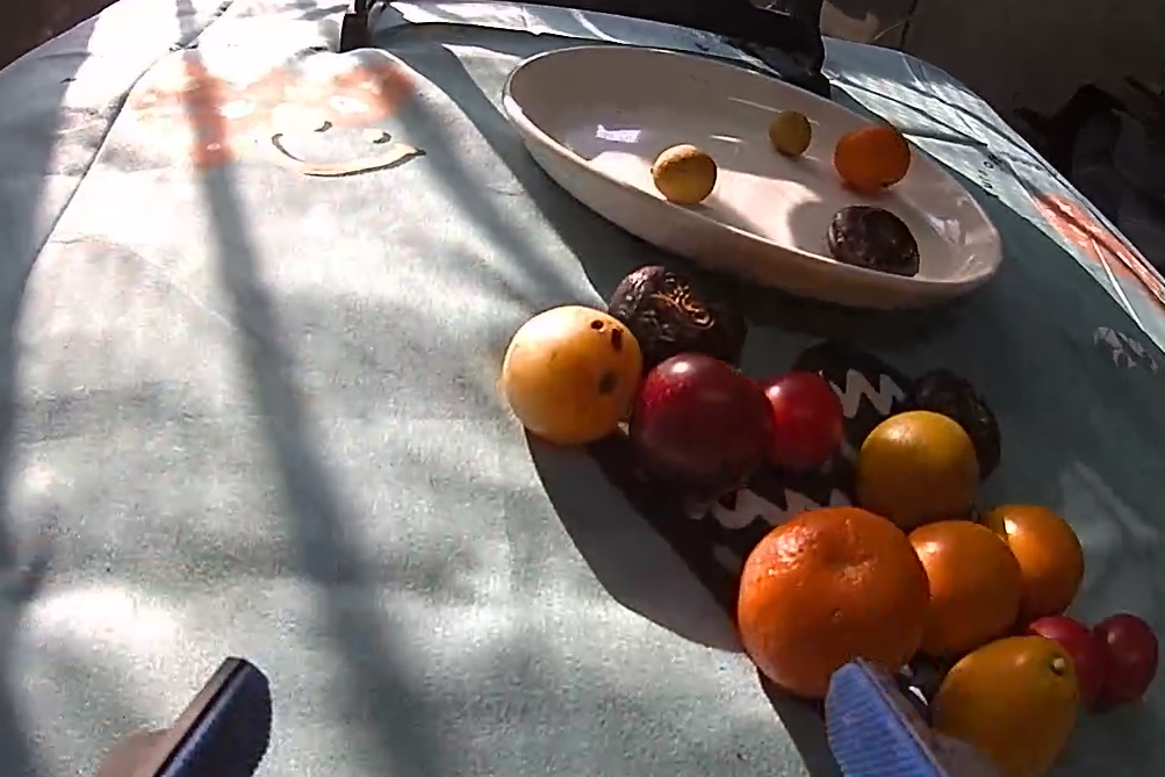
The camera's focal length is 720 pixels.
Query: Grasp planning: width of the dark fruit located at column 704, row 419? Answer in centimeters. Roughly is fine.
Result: That'd be about 4cm.
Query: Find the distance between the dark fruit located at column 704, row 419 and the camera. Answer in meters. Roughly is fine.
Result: Roughly 0.18m.
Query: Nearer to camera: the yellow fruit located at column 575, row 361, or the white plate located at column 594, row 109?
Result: the yellow fruit
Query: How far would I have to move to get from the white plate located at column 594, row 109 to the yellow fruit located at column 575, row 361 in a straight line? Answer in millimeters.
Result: They're about 237mm apart.
